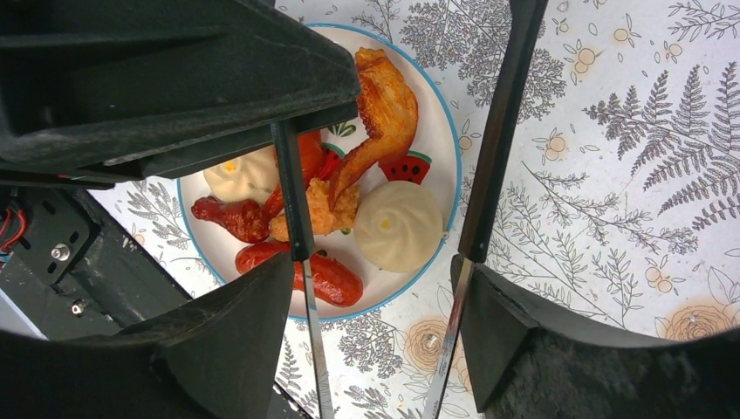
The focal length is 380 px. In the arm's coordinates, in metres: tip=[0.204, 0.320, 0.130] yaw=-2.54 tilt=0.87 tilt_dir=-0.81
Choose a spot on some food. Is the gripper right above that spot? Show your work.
Food: at (399, 227)
Where the gripper would land: (396, 242)
Offset right in the picture ≈ 0.002 m
Offset up in the picture ≈ 0.010 m
Picture right, in the arm's axes = (cos(yaw), sin(yaw)) = (cos(-2.54), sin(-2.54)) = (-0.824, -0.566)
Picture up, in the arm's axes = (-sin(yaw), cos(yaw)) = (0.566, -0.824)
Move = offset right · picture right + offset up · picture up = 0.002 · (-0.824, -0.566) + 0.010 · (0.566, -0.824) = (0.004, -0.009) m
Goal = tip + move = (0.204, 0.320) + (0.004, -0.009) = (0.208, 0.311) m
Distance to move = √(0.004² + (-0.009)²) = 0.010 m
Lined up (within 0.02 m)? 0.010 < 0.02, so yes
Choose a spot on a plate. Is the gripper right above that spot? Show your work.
Plate: at (435, 148)
Where the gripper would land: (396, 242)
Offset right in the picture ≈ 0.022 m
Offset up in the picture ≈ 0.060 m
Picture right, in the arm's axes = (cos(yaw), sin(yaw)) = (cos(-2.54), sin(-2.54)) = (-0.824, -0.566)
Picture up, in the arm's axes = (-sin(yaw), cos(yaw)) = (0.566, -0.824)
Move = offset right · picture right + offset up · picture up = 0.022 · (-0.824, -0.566) + 0.060 · (0.566, -0.824) = (0.016, -0.062) m
Goal = tip + move = (0.204, 0.320) + (0.016, -0.062) = (0.220, 0.258) m
Distance to move = √(0.016² + (-0.062)²) = 0.064 m
Lined up (within 0.02 m)? 0.064 ≥ 0.02, so no
